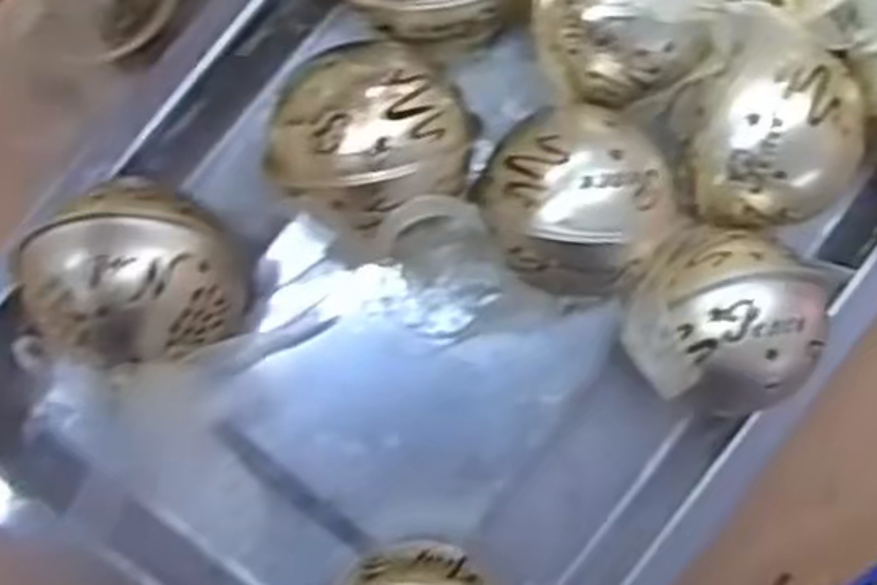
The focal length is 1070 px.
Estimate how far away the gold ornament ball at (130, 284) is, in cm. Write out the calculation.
Edges: (13, 275), (248, 275)
Actual span ≈ 6.4 cm
Span in pixels = 248 - 13 = 235 px
Depth = focal length · actual span / span in pixels = 1070 · 6.4 / 235 = 29.1 cm
